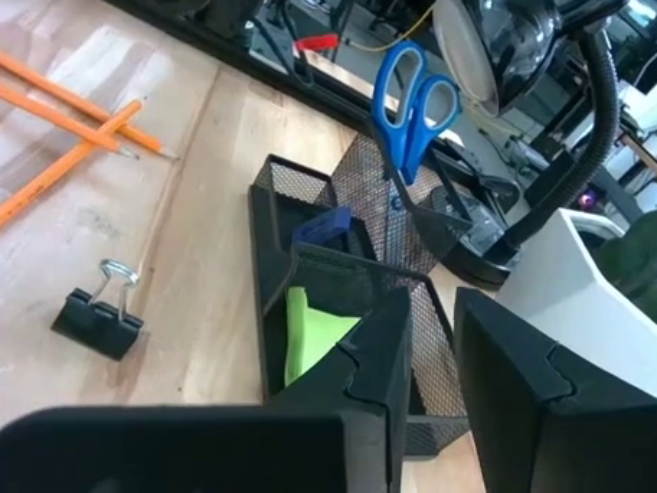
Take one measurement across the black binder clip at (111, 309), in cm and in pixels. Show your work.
True size: about 3.2 cm
Endpoints: (74, 290), (141, 324)
Size in pixels = sqrt((141 - 74)^2 + (324 - 290)^2) = 75 px
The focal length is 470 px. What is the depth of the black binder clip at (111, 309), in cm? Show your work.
Depth = focal length * true size / size in pixels = 470 * 3.2 / 75 = 20.1 cm
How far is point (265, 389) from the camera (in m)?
0.244
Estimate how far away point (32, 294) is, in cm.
21.1
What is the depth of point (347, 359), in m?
0.069
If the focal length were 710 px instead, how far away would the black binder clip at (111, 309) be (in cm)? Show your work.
Depth = focal length * true size / size in pixels = 710 * 3.2 / 75 = 30.3 cm
